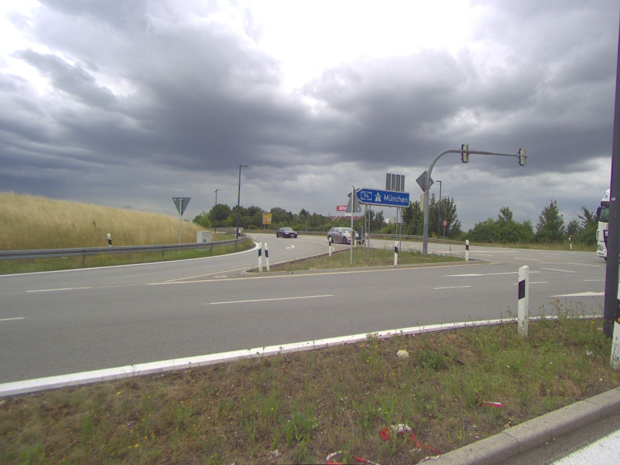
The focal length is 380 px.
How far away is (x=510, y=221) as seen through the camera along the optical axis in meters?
45.0

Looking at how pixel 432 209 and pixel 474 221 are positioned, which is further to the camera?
pixel 432 209

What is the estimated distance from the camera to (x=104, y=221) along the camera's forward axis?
25.1 m

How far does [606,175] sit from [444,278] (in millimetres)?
7061

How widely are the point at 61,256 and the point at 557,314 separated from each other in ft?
65.7

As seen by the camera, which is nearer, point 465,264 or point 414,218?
point 465,264

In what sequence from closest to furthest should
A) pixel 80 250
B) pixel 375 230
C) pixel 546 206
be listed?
pixel 80 250
pixel 546 206
pixel 375 230

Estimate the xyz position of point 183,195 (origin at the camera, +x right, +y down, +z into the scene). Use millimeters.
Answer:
(-7179, -2000, 22086)

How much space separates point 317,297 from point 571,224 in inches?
1783

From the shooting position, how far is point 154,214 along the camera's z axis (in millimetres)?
32845

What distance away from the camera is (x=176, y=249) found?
23.7 meters

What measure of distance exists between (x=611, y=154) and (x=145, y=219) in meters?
29.5

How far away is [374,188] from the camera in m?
19.2

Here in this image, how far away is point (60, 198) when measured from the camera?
3467cm

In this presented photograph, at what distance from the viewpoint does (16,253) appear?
564 inches

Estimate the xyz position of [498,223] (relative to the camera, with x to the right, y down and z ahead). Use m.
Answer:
(22.34, -0.99, 44.34)

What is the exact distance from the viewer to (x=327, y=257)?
782 inches

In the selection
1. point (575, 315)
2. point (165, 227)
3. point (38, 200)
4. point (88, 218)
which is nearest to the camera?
point (575, 315)

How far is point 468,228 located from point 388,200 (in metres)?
30.7

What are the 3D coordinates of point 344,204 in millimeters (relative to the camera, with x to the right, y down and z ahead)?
(1553, -1174, 16810)

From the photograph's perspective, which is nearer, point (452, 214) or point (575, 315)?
point (575, 315)

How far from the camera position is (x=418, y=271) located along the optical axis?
13.5m

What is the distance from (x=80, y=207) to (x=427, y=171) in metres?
25.3
